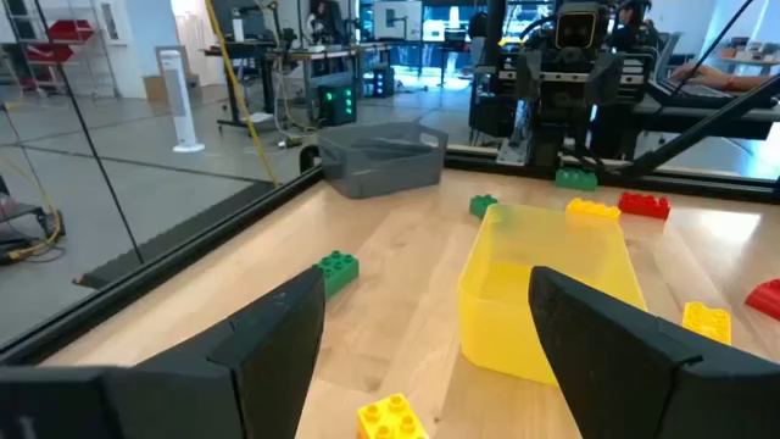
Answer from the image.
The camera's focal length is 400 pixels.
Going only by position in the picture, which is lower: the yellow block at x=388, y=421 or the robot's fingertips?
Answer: The yellow block at x=388, y=421
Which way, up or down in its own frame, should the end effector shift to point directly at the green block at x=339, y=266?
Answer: Down
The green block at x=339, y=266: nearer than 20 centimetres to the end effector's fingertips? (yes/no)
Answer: No
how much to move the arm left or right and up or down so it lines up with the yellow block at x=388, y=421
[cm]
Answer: Left: 1.3 centimetres and down: 13.1 centimetres
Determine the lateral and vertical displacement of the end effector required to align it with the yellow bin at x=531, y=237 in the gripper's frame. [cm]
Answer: Right: 13.5 centimetres and down: 9.9 centimetres
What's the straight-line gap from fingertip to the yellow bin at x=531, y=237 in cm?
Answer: Approx. 33.3 centimetres
